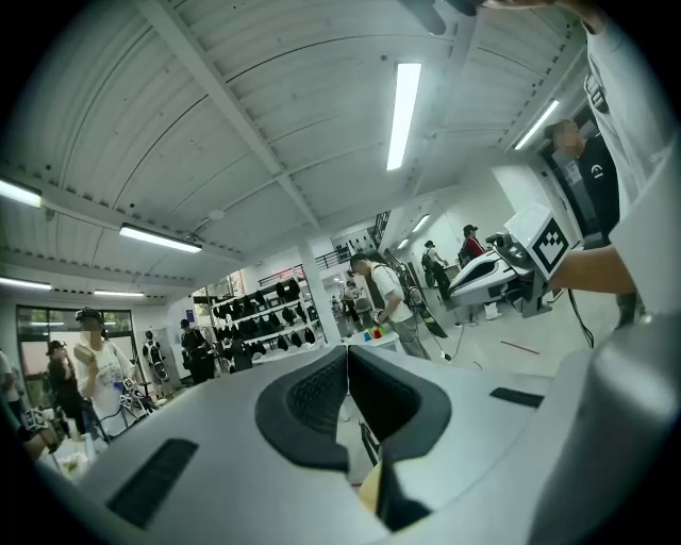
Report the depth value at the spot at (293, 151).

roughly 149.2cm

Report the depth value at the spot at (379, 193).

roughly 289.3cm

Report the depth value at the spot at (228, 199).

roughly 173.4cm

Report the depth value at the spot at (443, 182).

roughly 296.8cm

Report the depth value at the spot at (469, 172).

roughly 244.7cm

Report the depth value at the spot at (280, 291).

roughly 252.0cm

